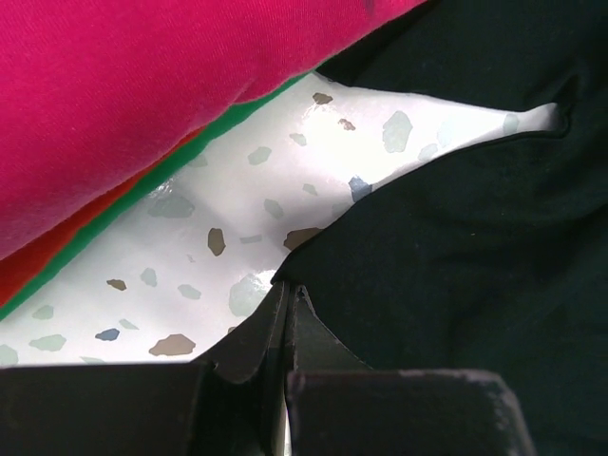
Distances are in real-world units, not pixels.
1. I want to know how far the point at <560, 245> is from the point at <380, 234>. Round it. Reply in plain English.
My estimate is 10 centimeters.
2. how far apart the point at <19, 148> and the point at <422, 152>
Round it. Reply in plain English.
It comes to 16 centimeters.
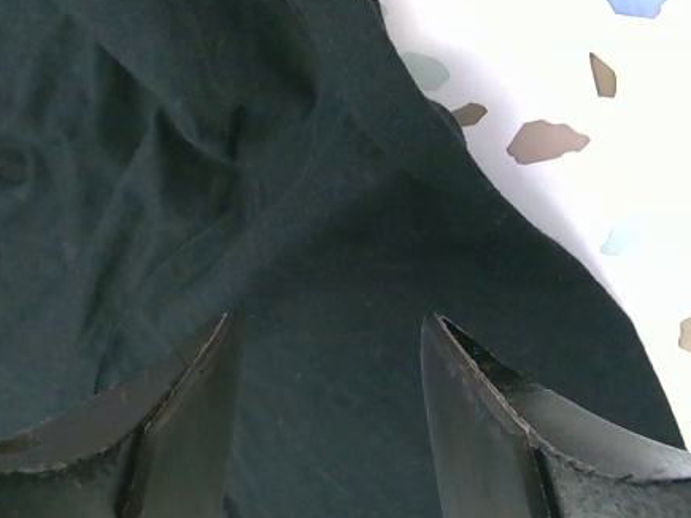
3. I want to know how far the point at <13, 377> is from the point at <394, 59>. Round it. Reply in plain English.
My estimate is 23 centimeters.
4. how far apart the point at <262, 113> and the point at <67, 199>
Round it. Reply in plain English.
It comes to 10 centimeters.
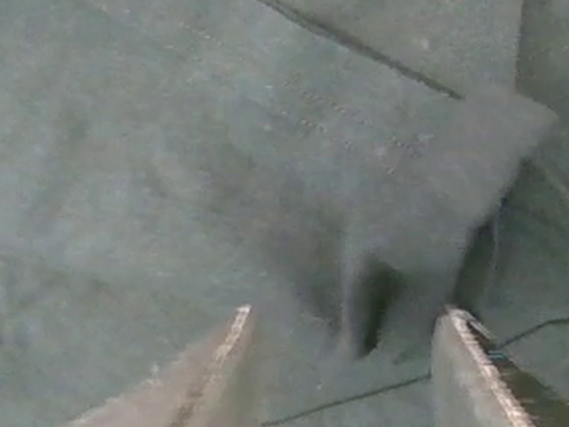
5. I want to know how far the point at <220, 244> is from the point at <568, 264>. Round it. Reply in plain English.
My estimate is 9 centimeters.
6. how far apart the point at <514, 334> and the point at <288, 276>
Round it. Reply in plain English.
It comes to 6 centimeters.
